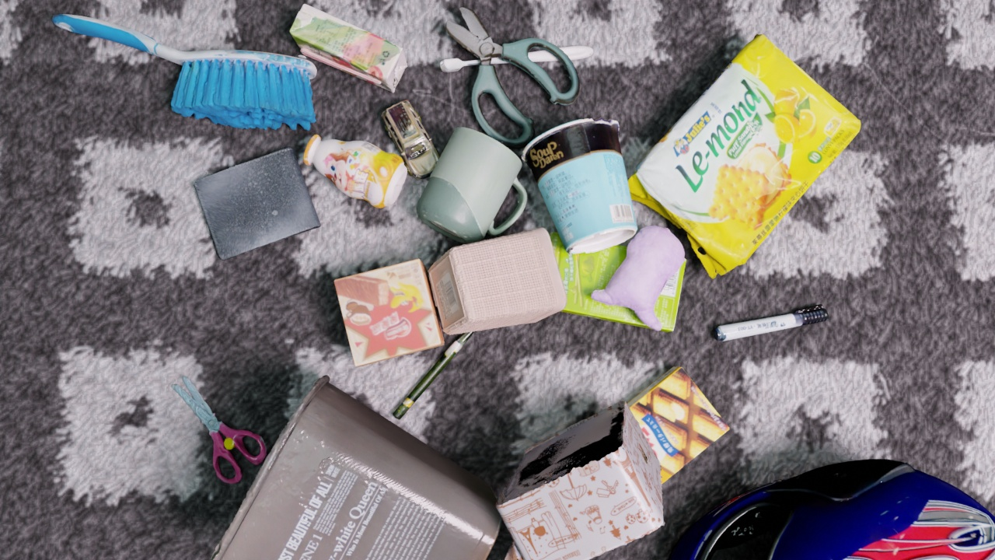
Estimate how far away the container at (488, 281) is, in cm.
74.6
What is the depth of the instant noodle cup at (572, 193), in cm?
76.1
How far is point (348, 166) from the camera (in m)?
0.76
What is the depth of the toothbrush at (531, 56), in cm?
82.9
